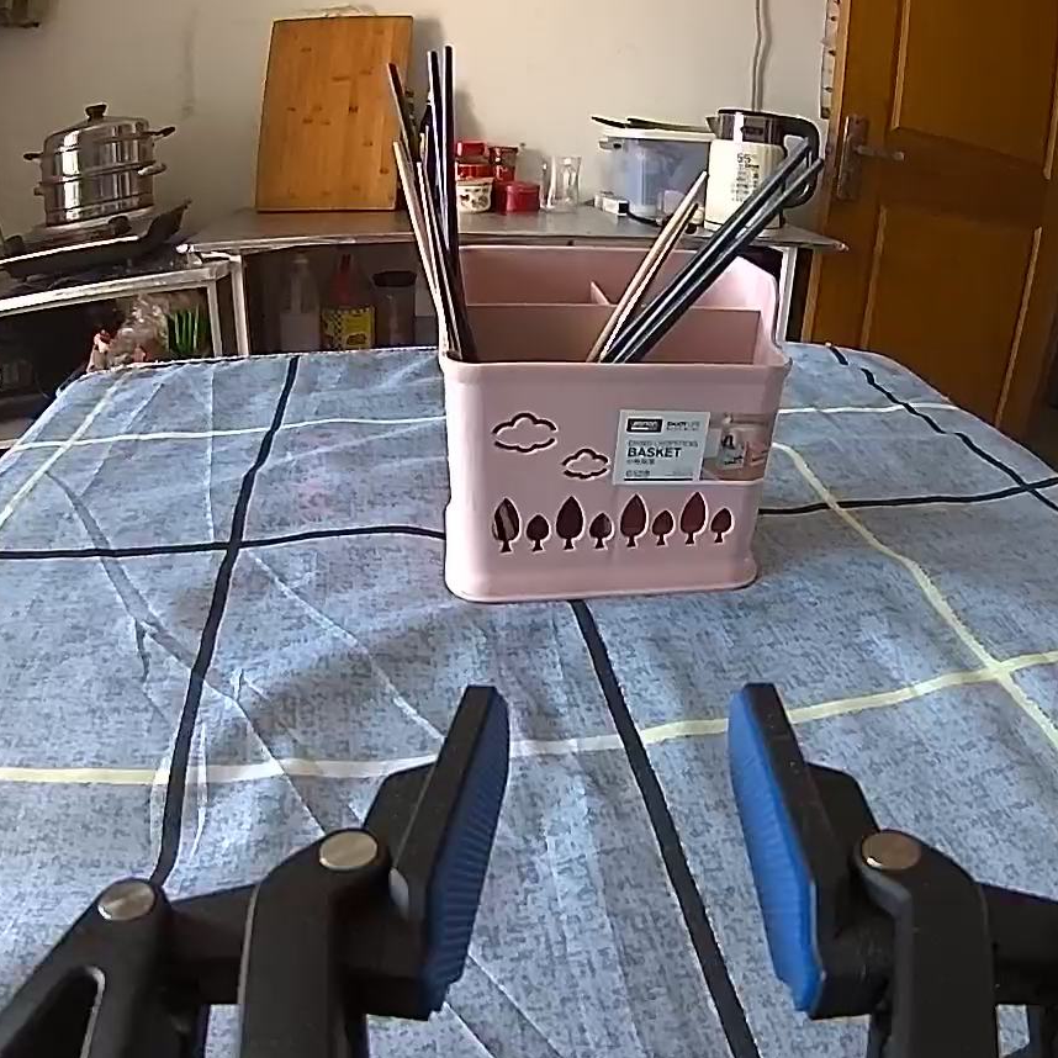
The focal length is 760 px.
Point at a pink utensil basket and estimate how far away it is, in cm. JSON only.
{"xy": [587, 477], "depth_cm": 31.8}
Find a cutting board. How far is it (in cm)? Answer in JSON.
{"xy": [327, 99], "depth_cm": 132.6}
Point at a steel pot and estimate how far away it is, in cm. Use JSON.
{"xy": [101, 165], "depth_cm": 102.5}
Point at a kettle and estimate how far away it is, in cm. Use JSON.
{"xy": [751, 143], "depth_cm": 123.9}
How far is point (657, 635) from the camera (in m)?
0.315
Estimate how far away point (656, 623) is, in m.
0.322
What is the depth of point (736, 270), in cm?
35.9
